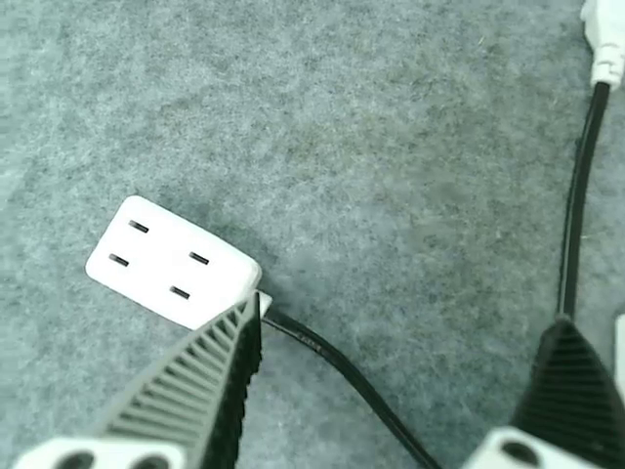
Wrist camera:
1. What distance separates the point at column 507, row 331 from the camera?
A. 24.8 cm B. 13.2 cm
B. 13.2 cm
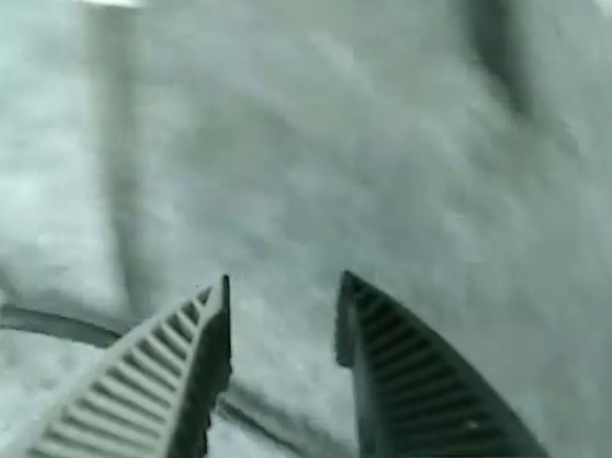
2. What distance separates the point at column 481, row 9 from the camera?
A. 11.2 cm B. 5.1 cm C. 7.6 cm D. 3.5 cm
A. 11.2 cm
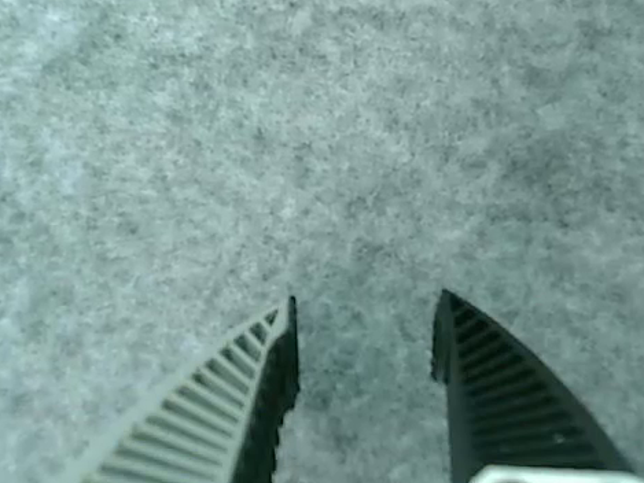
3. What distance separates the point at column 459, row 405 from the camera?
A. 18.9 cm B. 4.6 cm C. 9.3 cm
C. 9.3 cm
